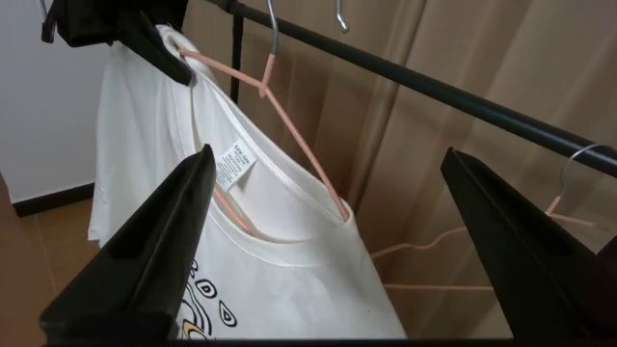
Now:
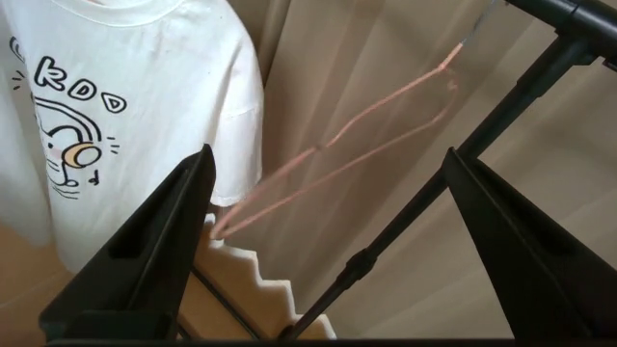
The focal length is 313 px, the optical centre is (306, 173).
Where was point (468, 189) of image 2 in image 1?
on the gripper
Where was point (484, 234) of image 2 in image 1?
on the gripper
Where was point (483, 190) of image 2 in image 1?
on the gripper
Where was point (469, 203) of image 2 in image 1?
on the gripper
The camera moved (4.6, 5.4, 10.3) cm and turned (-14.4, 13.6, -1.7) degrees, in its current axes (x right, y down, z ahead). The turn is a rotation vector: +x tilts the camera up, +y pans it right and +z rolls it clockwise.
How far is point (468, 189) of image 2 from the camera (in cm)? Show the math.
Same point in image 1: it moves with the camera, so can't triangulate
Depth by eye ~ 14.1 cm
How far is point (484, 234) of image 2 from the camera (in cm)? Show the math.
Same point in image 1: it moves with the camera, so can't triangulate
Depth by eye ~ 12.8 cm
